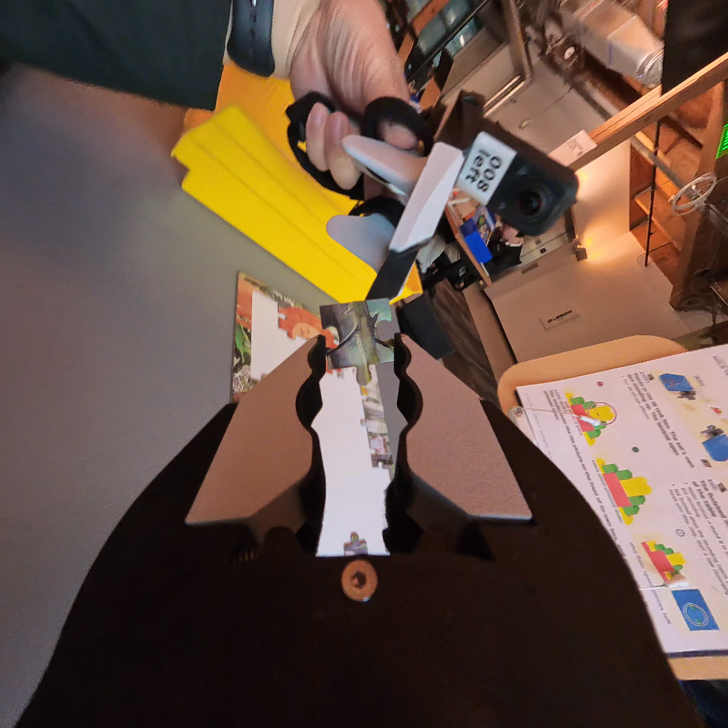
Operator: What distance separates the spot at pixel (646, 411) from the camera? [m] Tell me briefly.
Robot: The spot at pixel (646, 411) sits 0.376 m from the camera.
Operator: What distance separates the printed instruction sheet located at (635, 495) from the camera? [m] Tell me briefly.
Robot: The printed instruction sheet located at (635, 495) sits 0.345 m from the camera.
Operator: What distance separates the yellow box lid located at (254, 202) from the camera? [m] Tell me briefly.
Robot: The yellow box lid located at (254, 202) sits 0.303 m from the camera.
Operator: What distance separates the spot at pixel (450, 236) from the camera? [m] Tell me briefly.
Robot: The spot at pixel (450, 236) sits 2.323 m from the camera.
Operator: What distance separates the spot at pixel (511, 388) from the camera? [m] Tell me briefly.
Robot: The spot at pixel (511, 388) sits 0.441 m from the camera.
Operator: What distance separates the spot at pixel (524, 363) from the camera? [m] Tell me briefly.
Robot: The spot at pixel (524, 363) sits 0.453 m from the camera.
